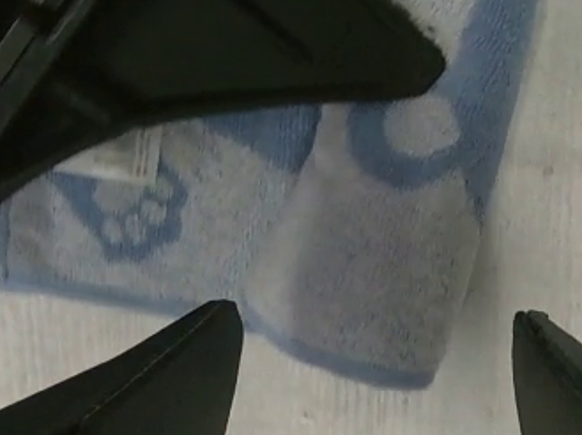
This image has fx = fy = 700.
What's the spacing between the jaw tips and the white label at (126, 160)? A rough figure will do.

About 13 cm from the white label at (126, 160).

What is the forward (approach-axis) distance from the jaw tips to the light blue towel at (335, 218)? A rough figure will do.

5 cm along the approach axis.

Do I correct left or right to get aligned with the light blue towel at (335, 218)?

The light blue towel at (335, 218)? left.

